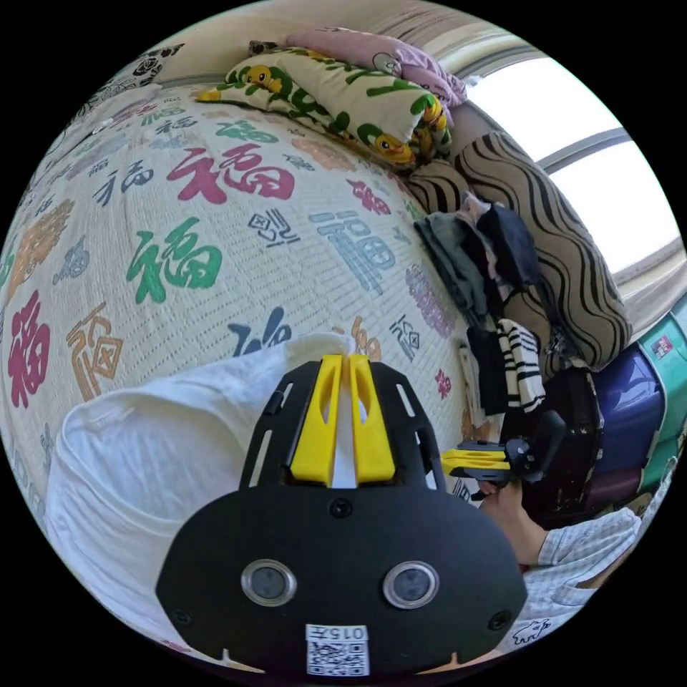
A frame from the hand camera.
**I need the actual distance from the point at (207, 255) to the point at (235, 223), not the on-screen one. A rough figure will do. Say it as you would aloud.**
seven centimetres

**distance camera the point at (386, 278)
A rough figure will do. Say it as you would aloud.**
thirty-seven centimetres

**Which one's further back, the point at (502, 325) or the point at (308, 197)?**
the point at (502, 325)

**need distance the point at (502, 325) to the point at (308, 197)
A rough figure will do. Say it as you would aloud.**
forty-nine centimetres

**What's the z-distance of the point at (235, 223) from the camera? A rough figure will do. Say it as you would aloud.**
twenty-two centimetres

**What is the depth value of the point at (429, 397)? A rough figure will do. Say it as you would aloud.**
thirty-four centimetres

